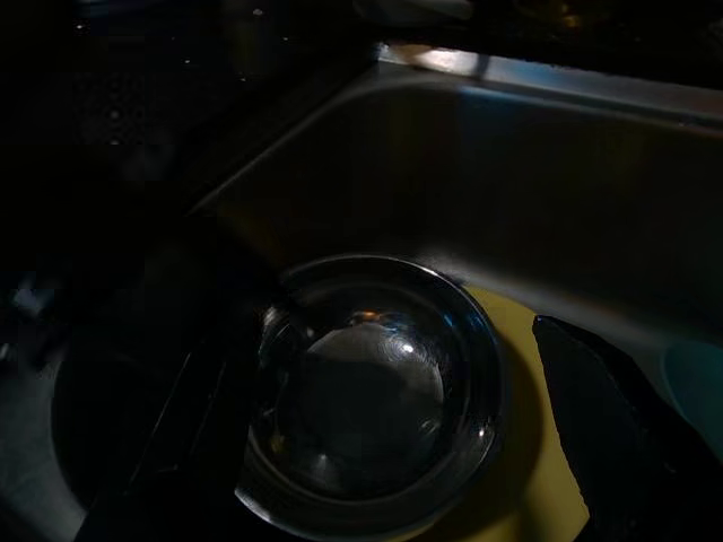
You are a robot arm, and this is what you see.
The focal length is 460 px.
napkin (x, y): napkin not found
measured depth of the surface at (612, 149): 333 mm
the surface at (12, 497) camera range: 150 mm
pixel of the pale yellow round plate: (530, 464)
